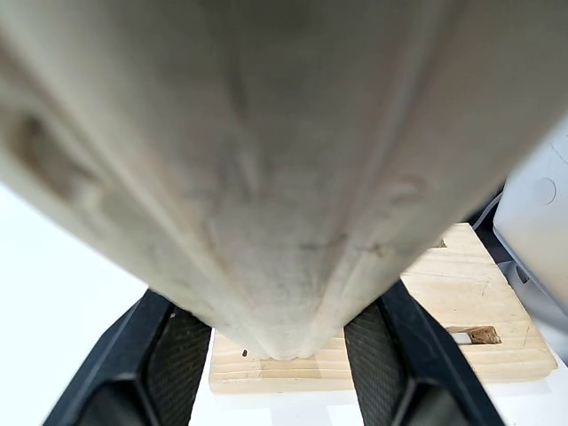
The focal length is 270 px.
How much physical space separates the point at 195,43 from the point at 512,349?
23.7 cm

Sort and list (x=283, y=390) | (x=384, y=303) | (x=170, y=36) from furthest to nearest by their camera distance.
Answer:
(x=283, y=390) > (x=384, y=303) > (x=170, y=36)

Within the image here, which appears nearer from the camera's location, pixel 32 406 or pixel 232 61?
pixel 232 61

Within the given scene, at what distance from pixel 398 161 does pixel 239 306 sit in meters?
0.05

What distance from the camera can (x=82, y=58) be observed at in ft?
0.10

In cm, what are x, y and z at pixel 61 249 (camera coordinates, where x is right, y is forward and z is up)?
(-23.7, 28.7, -1.9)

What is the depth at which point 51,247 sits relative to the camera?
289 millimetres

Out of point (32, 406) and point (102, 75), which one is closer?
point (102, 75)

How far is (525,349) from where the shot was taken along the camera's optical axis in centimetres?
17.9

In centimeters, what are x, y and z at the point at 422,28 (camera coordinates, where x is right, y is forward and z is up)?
(1.4, 2.8, 2.1)

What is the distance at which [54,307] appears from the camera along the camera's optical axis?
0.24m

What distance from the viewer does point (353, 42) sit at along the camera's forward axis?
29 millimetres

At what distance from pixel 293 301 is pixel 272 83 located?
4.6 centimetres

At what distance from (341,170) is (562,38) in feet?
0.09

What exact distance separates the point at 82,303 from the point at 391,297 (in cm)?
27.9

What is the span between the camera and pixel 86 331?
0.23 metres

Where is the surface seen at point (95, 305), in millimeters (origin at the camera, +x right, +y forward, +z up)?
(-169, 242, -66)

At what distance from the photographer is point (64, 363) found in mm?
207

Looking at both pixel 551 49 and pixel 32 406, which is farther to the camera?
pixel 32 406

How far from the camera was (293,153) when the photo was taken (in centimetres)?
3.7

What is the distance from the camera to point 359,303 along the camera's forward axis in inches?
2.60

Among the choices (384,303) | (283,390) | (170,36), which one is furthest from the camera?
(283,390)

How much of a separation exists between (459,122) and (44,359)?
0.30 m
